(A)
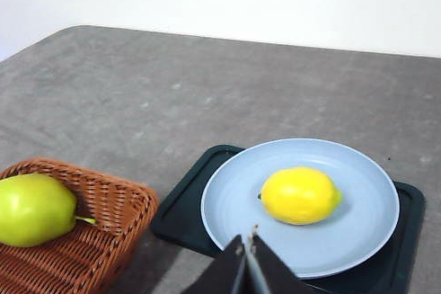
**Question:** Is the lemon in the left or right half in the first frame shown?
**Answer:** right

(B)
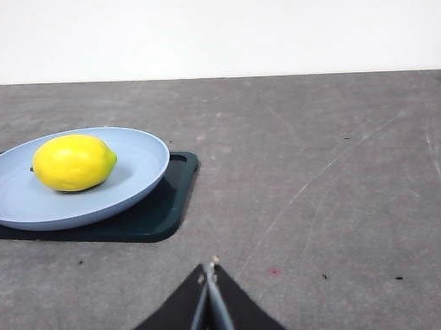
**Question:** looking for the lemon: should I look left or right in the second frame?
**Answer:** left

